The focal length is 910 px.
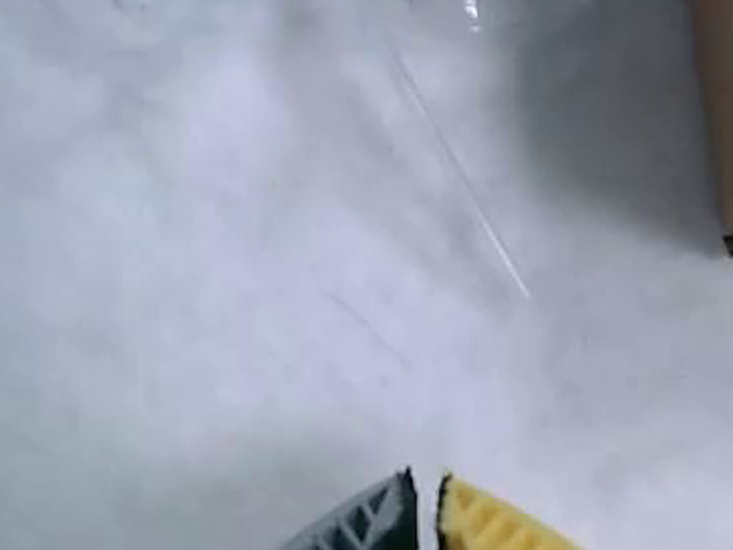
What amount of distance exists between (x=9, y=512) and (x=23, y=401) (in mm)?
19

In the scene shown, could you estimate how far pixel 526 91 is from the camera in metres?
0.158

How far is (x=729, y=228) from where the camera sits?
14.4 centimetres

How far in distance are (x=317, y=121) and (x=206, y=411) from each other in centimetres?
5.4

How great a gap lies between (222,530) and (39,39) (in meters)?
0.093

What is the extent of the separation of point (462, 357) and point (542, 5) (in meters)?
0.063

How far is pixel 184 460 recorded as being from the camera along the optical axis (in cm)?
15.6

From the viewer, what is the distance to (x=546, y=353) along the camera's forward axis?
0.150 metres

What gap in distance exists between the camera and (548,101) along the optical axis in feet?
0.517

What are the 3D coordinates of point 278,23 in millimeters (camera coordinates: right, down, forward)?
(-15, -44, 168)

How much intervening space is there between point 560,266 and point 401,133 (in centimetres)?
3.6

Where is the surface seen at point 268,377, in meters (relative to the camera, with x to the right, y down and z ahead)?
(-0.016, 0.017, 0.157)

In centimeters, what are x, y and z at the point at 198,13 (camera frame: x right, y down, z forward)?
(-3.0, -4.6, 17.0)

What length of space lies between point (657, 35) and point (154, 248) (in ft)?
0.311

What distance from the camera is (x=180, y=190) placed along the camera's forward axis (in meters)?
0.165

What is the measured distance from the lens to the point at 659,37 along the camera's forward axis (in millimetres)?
157

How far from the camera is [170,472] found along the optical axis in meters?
0.156

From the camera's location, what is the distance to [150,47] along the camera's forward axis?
6.71 inches
